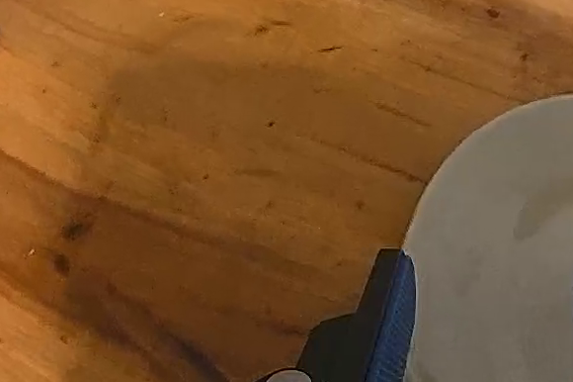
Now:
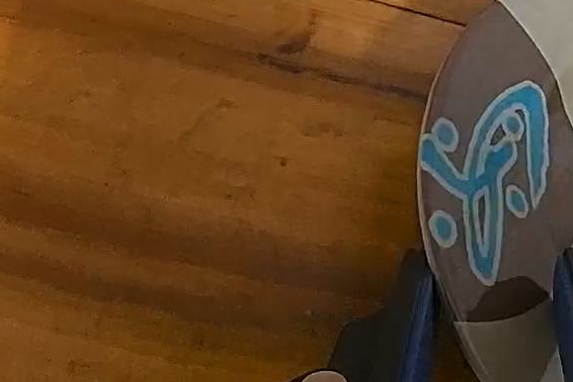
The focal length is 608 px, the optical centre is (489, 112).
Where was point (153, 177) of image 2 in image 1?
out of view
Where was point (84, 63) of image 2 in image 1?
out of view
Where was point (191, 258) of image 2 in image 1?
out of view
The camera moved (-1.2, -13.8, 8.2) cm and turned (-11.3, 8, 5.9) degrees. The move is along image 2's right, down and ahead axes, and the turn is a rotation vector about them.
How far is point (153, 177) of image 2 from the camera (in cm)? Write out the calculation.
Match in image 1: out of view, so can't triangulate
Depth ≈ 14.2 cm
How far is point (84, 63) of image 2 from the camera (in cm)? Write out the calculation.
Match in image 1: out of view, so can't triangulate
Depth ≈ 14.6 cm
